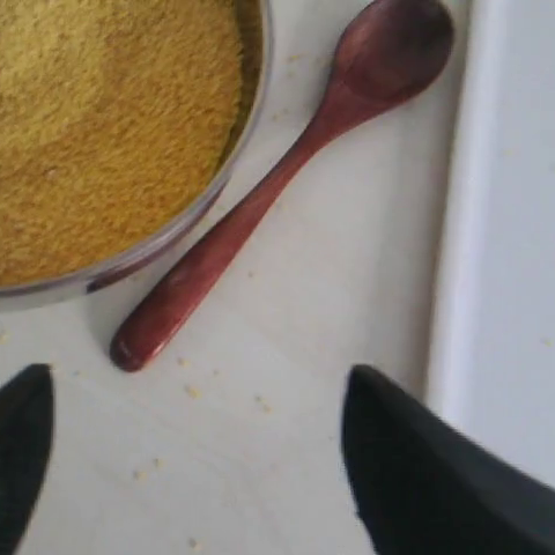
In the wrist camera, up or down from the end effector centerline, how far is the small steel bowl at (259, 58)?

Up by 0.067 m.

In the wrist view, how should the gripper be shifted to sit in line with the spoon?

Right by 0.078 m / up by 0.067 m.

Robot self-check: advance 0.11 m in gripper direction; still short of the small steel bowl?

No.

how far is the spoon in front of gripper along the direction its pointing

Approx. 0.141 m.

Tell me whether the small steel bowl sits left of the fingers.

No.

